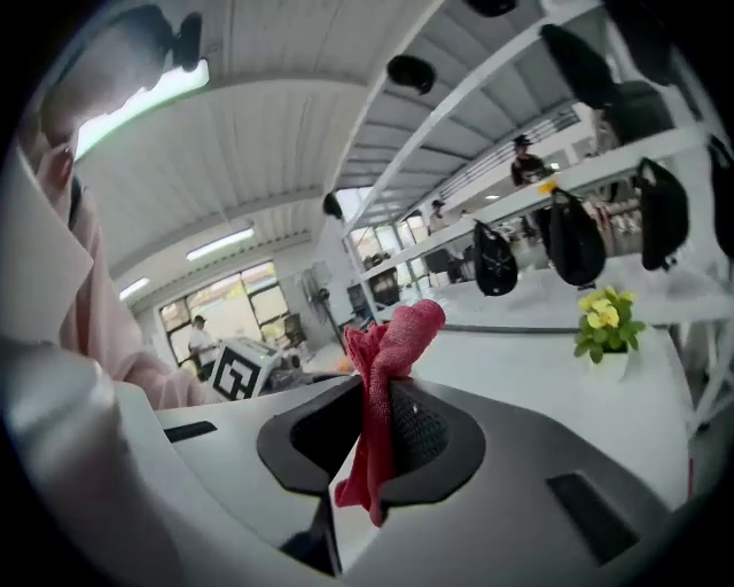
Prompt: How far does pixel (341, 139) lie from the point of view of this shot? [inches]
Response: 70.4

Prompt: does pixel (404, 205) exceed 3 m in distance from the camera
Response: No

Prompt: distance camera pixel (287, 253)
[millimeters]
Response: 4030

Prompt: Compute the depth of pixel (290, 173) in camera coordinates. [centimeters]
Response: 209.7

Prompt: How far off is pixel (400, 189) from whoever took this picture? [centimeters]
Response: 103.5

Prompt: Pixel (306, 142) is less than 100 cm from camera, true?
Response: No

